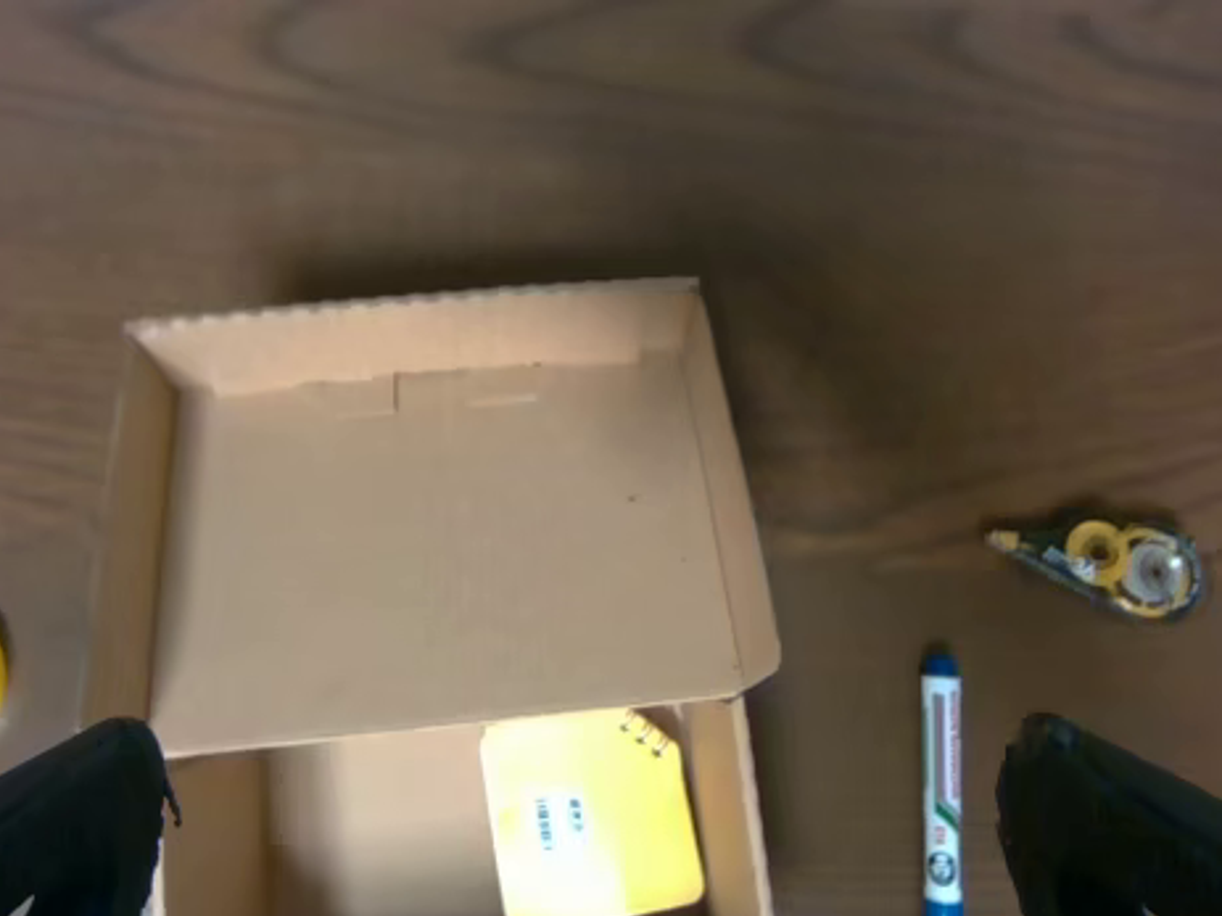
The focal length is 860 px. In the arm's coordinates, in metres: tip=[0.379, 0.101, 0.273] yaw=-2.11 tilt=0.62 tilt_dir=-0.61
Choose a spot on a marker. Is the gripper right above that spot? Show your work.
Marker: pixel (943, 883)
Where the gripper would land: (547, 687)
Error right in the image ≈ 0.167 m
Error up in the image ≈ -0.085 m
Image right, in the arm's axes = (cos(yaw), sin(yaw)) = (cos(-2.11), sin(-2.11)) = (-0.513, -0.858)
Image up, in the arm's axes = (-sin(yaw), cos(yaw)) = (0.858, -0.513)
Move = error right * image right + error up * image up = 0.167 * (-0.513, -0.858) + (-0.085) * (0.858, -0.513) = (-0.159, -0.100) m
New position = tip + move = (0.379, 0.101) + (-0.159, -0.100) = (0.220, 0.001) m
Distance to move = sqrt((-0.159)^2 + (-0.100)^2) = 0.188 m
Lined up (within 0.02 m)? 0.188 >= 0.02, so no
